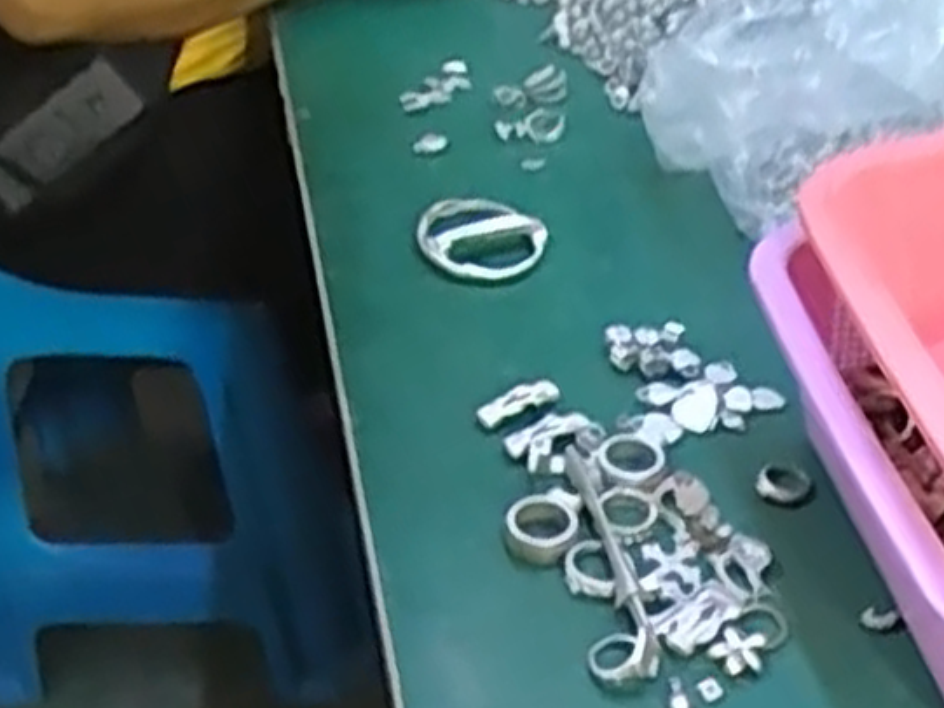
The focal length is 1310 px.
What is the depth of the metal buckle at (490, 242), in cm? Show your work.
Edges: (416, 226), (543, 257)
True span: about 6.2 cm
Span in pixels = sqrt((543 - 416)^2 + (257 - 226)^2) = 131 px
Depth = focal length * true span / span in pixels = 1310 * 6.2 / 131 = 62.0 cm
